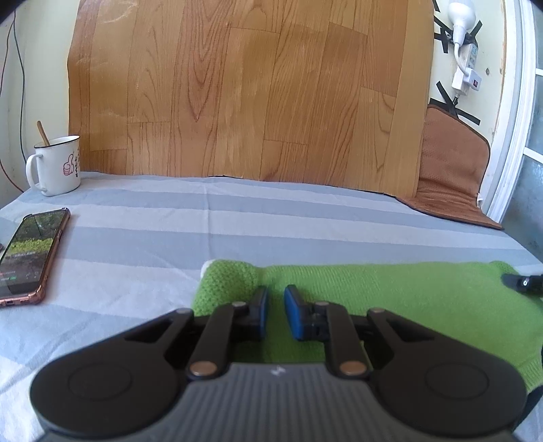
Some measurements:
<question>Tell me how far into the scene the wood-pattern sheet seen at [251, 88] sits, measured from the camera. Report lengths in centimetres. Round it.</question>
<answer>40 centimeters</answer>
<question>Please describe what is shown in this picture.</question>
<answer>A black gripper is positioned before a bunched green cloth on a striped surface, with a white mug, a dark rectangular object and an upright wood-patterned sheet beyond it.</answer>
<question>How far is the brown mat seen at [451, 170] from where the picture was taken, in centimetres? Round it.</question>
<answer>53 centimeters</answer>
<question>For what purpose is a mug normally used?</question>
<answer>Holding drinks</answer>
